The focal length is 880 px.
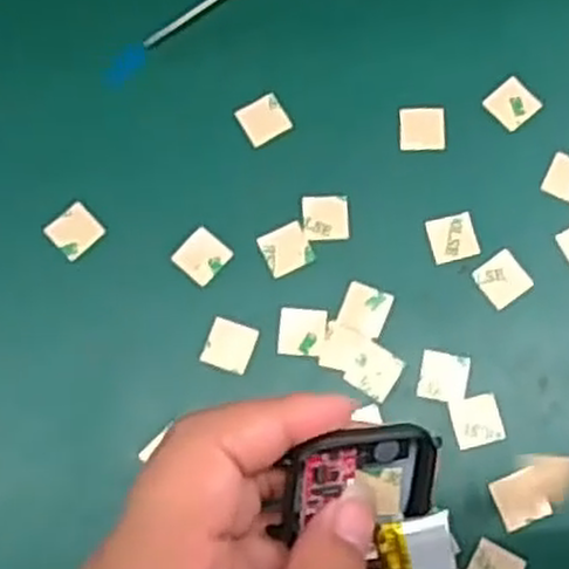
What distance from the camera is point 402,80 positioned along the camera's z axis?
310 millimetres

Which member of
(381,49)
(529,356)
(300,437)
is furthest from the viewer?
(381,49)

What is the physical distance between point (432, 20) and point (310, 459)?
0.551 ft

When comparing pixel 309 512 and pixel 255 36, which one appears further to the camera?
pixel 255 36

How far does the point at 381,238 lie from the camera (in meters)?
0.298

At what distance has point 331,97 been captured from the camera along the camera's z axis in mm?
310

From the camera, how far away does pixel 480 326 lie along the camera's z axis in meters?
0.288

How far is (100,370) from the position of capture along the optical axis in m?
0.298

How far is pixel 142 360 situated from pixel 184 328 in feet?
0.056

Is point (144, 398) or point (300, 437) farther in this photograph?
point (144, 398)

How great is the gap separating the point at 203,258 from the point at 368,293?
57 millimetres

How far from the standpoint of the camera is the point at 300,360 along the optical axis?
0.955 ft

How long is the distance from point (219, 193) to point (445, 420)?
10.8 centimetres

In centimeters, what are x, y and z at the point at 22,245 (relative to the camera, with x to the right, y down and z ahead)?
(-8.9, -1.4, 31.1)

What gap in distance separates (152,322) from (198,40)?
0.104m

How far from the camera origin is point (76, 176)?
1.031 feet

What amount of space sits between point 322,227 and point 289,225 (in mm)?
11

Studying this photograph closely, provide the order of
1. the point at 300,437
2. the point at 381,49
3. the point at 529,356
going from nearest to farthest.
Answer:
the point at 300,437
the point at 529,356
the point at 381,49

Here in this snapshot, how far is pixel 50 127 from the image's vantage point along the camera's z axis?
32.0 cm

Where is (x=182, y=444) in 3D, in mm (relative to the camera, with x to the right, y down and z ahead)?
(-25, 39, 219)

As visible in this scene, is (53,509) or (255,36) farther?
(255,36)

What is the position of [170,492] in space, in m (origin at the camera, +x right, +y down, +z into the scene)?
(-0.026, 0.049, 0.212)

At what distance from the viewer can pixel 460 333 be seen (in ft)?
0.946
